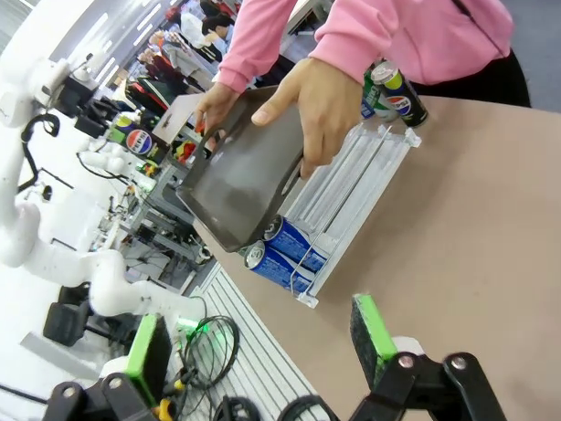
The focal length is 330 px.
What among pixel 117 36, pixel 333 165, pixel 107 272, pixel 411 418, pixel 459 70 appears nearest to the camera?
pixel 411 418

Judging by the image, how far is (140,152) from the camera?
622mm

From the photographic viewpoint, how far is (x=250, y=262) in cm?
53.8

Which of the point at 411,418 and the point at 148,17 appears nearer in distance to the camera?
the point at 411,418

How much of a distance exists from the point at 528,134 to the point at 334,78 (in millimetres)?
335

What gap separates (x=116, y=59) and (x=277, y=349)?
4602mm

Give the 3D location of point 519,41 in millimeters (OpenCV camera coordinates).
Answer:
(1562, -1131, 1569)

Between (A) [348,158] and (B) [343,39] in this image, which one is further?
(A) [348,158]

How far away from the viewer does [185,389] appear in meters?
0.915

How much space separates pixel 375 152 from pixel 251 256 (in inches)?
13.20

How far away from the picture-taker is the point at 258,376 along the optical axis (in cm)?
77.6

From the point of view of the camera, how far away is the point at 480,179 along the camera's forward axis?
46.2 cm

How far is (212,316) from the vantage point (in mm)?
1042

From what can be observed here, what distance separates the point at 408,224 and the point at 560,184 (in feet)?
0.859

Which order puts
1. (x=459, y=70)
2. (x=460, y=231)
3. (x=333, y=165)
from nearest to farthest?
(x=460, y=231)
(x=459, y=70)
(x=333, y=165)

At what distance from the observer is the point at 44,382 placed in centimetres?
213.8

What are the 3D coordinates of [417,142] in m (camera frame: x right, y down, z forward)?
(0.262, -0.132, 0.594)

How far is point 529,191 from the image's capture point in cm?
38.6

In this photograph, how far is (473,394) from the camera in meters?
0.075

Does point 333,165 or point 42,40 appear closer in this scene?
point 333,165

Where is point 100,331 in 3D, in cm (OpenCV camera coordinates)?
(-195.9, 130.4, 307.7)

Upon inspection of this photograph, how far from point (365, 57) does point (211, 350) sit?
901 millimetres

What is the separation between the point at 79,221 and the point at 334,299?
8.933ft
